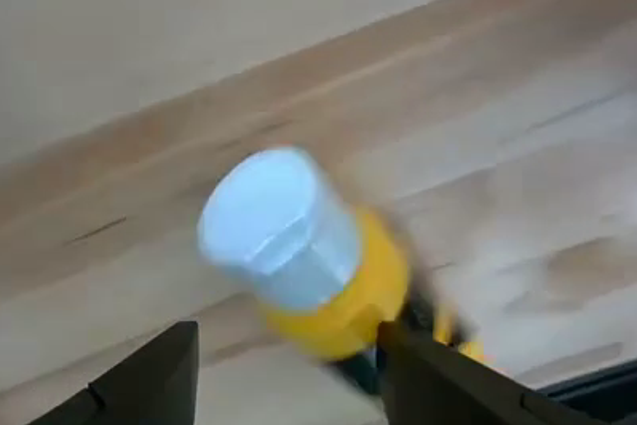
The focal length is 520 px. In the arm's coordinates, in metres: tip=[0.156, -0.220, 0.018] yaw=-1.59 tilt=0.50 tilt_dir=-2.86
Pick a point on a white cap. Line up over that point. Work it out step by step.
White cap: at (305, 262)
Where the gripper would land: (291, 334)
Gap right in the picture ≈ 0.002 m
Gap up in the picture ≈ 0.018 m
Picture right, in the arm's axes = (cos(yaw), sin(yaw)) = (cos(-1.59), sin(-1.59)) = (-0.019, -1.000)
Picture up, in the arm's axes = (-sin(yaw), cos(yaw)) = (1.000, -0.019)
Move = gap right · picture right + gap up · picture up = 0.002 · (-0.019, -1.000) + 0.018 · (1.000, -0.019) = (0.018, -0.002) m
New position = tip + move = (0.156, -0.220) + (0.018, -0.002) = (0.174, -0.222) m
Length of the move = √(0.018² + (-0.002)²) = 0.018 m
Lined up already (within 0.02 m)? 0.018 < 0.02, so yes
